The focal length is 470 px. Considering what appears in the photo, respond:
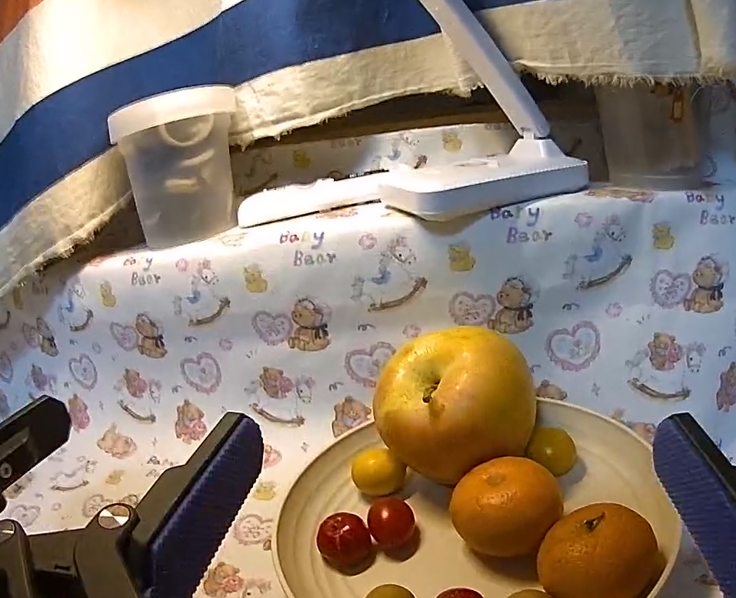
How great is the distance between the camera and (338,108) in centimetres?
33.5

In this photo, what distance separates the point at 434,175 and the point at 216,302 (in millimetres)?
166

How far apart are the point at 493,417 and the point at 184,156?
262 mm

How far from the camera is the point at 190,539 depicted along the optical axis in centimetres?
7.8

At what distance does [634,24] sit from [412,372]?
0.22 meters

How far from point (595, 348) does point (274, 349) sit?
0.701ft

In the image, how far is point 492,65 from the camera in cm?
26.8

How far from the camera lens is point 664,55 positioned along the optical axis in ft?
0.62

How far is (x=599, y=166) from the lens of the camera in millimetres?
311

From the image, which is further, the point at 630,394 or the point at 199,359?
the point at 199,359

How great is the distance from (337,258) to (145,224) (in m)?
0.16

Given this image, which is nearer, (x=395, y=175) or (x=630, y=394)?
(x=630, y=394)

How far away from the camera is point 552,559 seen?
6.02 inches

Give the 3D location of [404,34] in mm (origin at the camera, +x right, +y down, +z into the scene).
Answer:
(22, -215, 342)

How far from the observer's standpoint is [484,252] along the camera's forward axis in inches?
10.82

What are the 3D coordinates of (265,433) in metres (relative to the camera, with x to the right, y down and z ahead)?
(-0.077, 0.097, 0.329)

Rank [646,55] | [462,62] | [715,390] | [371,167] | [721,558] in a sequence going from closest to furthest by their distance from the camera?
[721,558] → [646,55] → [715,390] → [462,62] → [371,167]

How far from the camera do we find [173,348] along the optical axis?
334 millimetres

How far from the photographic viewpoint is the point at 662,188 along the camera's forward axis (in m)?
0.26

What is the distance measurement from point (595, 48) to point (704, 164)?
0.12 m

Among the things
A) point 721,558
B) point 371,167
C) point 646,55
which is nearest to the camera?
point 721,558

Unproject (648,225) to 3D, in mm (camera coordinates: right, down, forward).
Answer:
(173, -45, 254)

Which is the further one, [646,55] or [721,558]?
[646,55]
